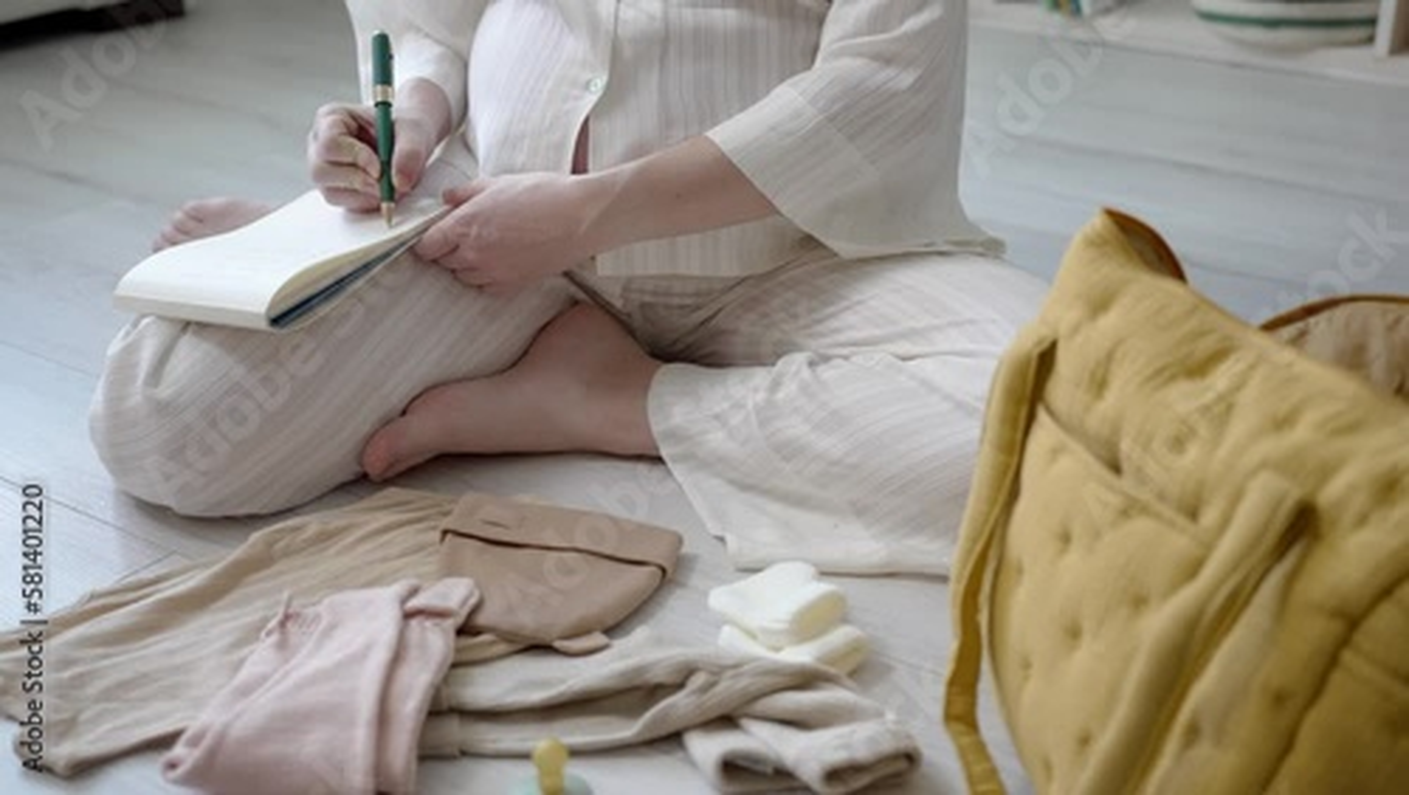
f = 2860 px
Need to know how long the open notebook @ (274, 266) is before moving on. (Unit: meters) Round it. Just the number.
0.2
